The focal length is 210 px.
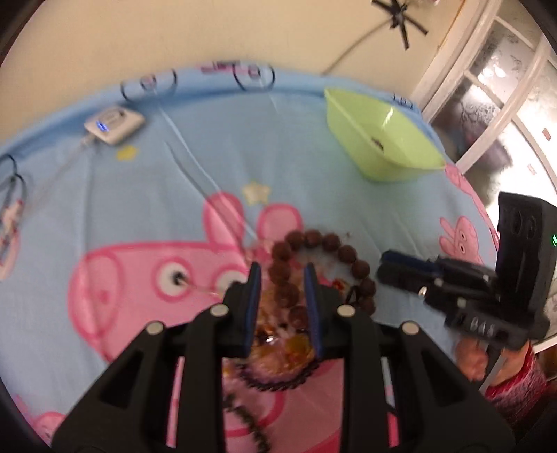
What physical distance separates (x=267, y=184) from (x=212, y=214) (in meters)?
0.063

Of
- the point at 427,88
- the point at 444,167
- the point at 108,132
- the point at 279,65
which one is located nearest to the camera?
the point at 108,132

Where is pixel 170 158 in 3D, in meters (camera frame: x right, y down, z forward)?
(-0.114, -0.066, 0.195)

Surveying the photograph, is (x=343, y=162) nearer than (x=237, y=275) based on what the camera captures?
No

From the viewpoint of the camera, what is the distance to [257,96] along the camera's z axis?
28.5 centimetres

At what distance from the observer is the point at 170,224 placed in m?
0.161

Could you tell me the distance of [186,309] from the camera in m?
0.132

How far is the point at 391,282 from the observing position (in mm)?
145

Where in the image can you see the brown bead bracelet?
(313, 240)

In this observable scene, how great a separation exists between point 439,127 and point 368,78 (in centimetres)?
35.0

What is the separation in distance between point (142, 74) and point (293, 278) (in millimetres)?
335

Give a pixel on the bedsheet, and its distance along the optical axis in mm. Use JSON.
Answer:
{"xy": [313, 181], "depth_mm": 226}

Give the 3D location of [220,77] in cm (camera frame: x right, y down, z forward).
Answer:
(-8.6, -20.6, 24.6)

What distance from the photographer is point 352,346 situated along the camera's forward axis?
6.0cm

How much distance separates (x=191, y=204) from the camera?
0.575 ft

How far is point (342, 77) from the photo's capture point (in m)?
0.373

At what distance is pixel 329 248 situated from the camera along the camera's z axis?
18.2 cm

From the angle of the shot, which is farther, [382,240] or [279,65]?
[279,65]

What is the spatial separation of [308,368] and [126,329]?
134mm
